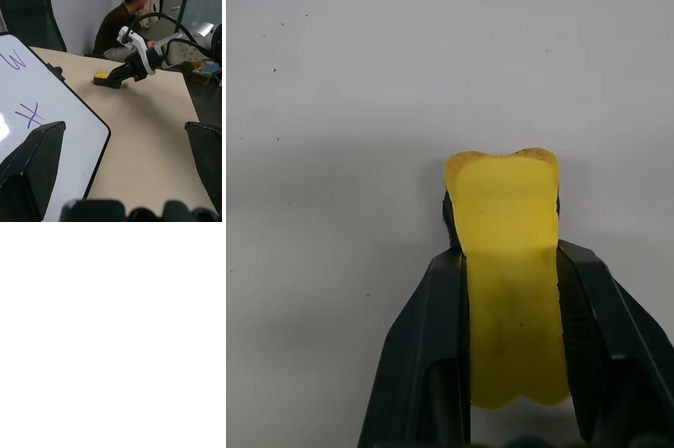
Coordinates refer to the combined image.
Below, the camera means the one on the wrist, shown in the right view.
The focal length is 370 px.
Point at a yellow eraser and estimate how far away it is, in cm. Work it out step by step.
Pixel: (514, 281)
Opposite edges: (501, 156), (512, 400)
Size in pixels = √((512 - 501)² + (400 - 156)²) = 244 px
Actual size ≈ 5.9 cm
Distance from the camera = focal length · actual size / size in pixels = 370 · 5.9 / 244 = 8.9 cm
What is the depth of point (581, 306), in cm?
7.2
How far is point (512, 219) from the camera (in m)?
0.093
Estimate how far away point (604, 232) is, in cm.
11.3
